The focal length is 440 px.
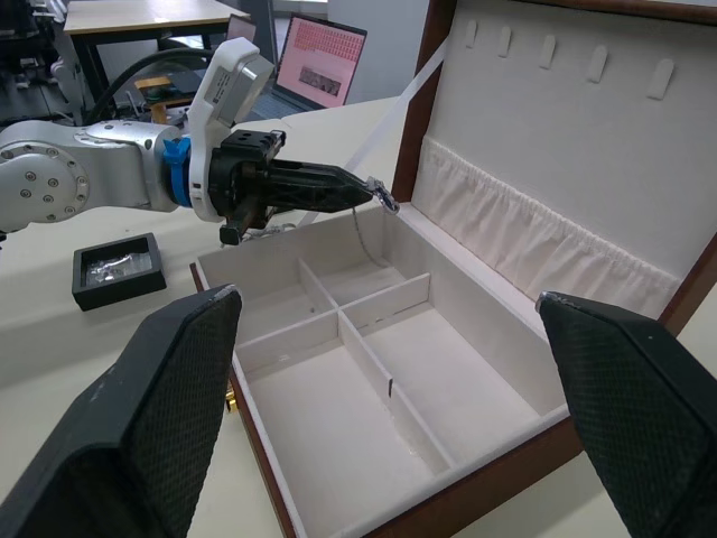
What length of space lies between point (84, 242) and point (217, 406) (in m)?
0.441

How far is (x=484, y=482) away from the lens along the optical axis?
199 mm

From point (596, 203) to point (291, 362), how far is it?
8.33 inches

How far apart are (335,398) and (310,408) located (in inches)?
0.65

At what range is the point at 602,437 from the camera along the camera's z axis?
0.080 metres

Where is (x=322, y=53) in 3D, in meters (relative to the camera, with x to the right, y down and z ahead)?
(-0.087, -0.543, 1.098)

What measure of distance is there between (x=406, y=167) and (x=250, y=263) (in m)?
0.150

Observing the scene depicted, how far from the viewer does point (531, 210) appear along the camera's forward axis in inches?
10.61

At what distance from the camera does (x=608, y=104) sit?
221 millimetres

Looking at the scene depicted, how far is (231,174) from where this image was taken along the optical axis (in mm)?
286

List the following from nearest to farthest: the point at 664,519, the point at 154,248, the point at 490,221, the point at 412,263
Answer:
the point at 664,519 → the point at 490,221 → the point at 412,263 → the point at 154,248

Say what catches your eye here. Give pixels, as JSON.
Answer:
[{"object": "chain", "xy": [381, 195]}]

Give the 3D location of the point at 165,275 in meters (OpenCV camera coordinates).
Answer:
(-0.175, 0.006, 0.399)

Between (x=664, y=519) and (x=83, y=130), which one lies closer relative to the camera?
(x=664, y=519)

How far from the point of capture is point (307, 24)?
113.7 cm

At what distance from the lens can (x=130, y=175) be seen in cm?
30.3

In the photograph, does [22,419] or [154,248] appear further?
[154,248]

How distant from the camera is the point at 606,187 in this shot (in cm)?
22.8
